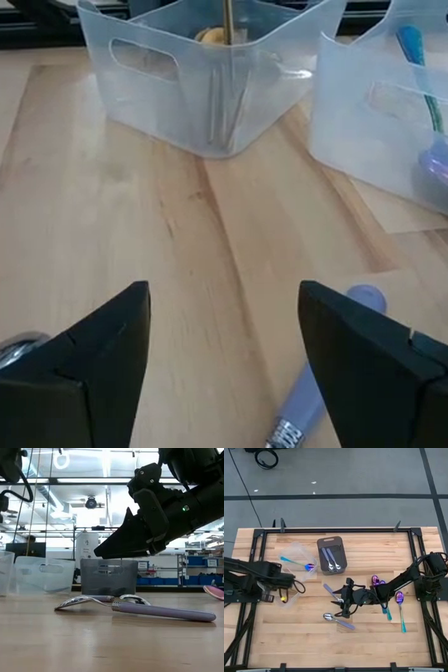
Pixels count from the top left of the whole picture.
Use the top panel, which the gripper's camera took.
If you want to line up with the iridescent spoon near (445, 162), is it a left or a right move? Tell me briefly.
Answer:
Right, that's it.
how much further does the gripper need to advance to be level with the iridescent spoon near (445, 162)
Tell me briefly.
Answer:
Approximately 12.9cm.
